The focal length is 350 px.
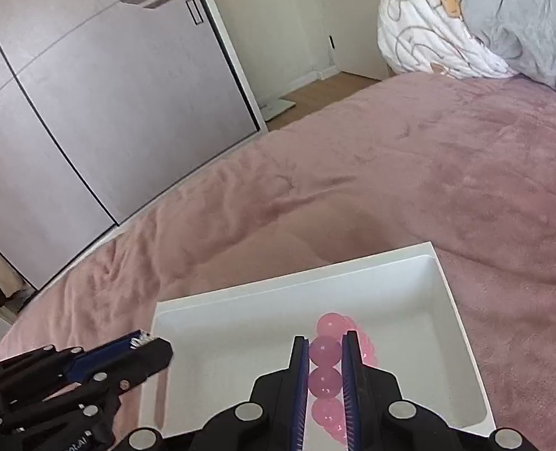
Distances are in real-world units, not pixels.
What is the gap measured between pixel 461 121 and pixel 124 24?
57.38 inches

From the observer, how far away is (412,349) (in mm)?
320

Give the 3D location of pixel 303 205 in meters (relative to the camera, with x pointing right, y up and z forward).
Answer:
(0.039, 0.031, 0.525)

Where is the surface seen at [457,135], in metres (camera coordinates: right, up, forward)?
(0.310, 0.168, 0.535)

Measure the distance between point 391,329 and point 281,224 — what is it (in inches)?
9.20

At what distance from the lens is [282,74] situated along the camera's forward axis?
233.4cm

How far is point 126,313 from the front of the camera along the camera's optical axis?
0.48m

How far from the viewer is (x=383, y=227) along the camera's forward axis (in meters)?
0.45

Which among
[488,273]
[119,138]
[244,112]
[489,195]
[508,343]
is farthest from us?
[244,112]

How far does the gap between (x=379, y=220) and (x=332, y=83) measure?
2.15 m

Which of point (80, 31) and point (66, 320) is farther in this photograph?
point (80, 31)

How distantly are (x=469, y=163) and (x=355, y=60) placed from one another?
2.06m

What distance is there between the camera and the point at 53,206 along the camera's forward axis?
1494 millimetres

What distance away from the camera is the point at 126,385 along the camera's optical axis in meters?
0.15

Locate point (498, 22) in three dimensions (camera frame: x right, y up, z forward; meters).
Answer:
(0.430, 0.440, 0.513)

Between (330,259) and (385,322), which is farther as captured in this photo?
(330,259)

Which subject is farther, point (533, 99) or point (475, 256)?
point (533, 99)

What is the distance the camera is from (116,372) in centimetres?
15.0

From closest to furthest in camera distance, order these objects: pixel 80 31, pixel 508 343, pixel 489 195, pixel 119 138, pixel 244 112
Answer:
pixel 508 343 → pixel 489 195 → pixel 80 31 → pixel 119 138 → pixel 244 112

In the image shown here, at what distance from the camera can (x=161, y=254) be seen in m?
0.53

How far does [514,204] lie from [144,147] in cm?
160.2

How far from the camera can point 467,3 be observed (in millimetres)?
540

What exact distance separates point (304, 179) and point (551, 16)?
0.60m
